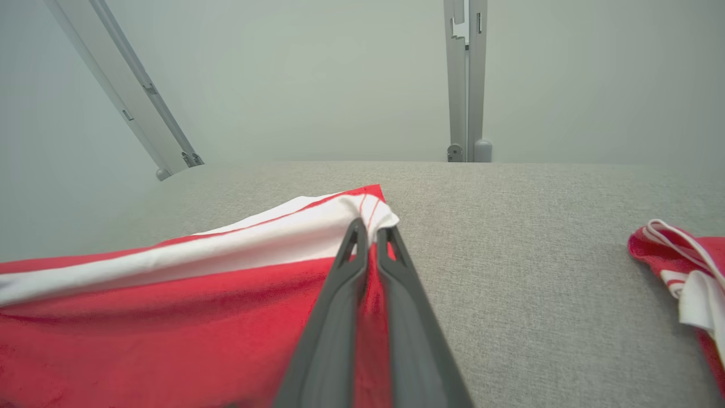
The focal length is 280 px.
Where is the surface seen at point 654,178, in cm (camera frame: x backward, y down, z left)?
(-27.8, -2.5, -30.3)

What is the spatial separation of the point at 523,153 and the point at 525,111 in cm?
10.0

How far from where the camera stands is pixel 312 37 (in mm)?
641

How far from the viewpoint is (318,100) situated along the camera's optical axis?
73.9 cm

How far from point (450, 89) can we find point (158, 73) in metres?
0.918

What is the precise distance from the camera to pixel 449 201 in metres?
0.309

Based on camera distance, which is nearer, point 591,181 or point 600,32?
point 591,181

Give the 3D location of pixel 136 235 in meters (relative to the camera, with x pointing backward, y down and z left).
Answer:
(-0.416, 0.050, 0.341)

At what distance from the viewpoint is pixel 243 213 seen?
380 mm

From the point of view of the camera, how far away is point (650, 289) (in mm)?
186

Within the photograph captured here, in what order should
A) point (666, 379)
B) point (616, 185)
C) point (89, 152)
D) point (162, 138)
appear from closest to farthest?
point (666, 379), point (616, 185), point (89, 152), point (162, 138)

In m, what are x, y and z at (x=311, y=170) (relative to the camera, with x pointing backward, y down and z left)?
(-0.452, -0.051, 0.081)

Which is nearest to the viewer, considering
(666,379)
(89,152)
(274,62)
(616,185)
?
(666,379)

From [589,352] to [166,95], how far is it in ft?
3.989

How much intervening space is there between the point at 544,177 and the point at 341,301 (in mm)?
329

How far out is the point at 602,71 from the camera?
48.6 cm

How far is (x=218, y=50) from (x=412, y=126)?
56.7 cm

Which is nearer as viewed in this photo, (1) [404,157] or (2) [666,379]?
(2) [666,379]

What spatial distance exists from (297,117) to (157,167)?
617 mm

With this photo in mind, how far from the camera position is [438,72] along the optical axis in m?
0.593

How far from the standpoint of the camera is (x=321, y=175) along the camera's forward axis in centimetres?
42.9

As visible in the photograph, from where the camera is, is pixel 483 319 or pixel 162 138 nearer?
pixel 483 319

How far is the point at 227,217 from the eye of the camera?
383mm
